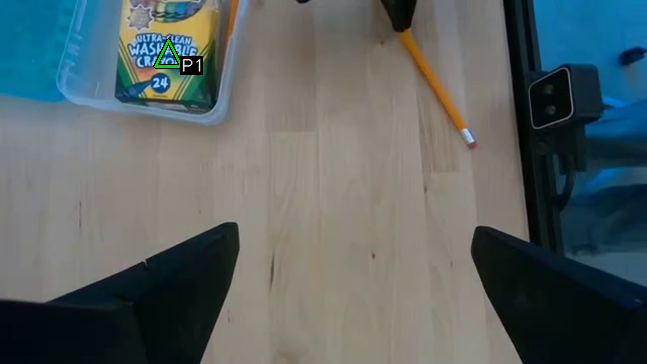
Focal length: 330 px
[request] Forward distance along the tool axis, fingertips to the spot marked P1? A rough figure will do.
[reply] 18 cm
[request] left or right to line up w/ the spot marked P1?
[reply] left
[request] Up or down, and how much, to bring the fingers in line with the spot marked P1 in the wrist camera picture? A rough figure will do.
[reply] 7 cm up
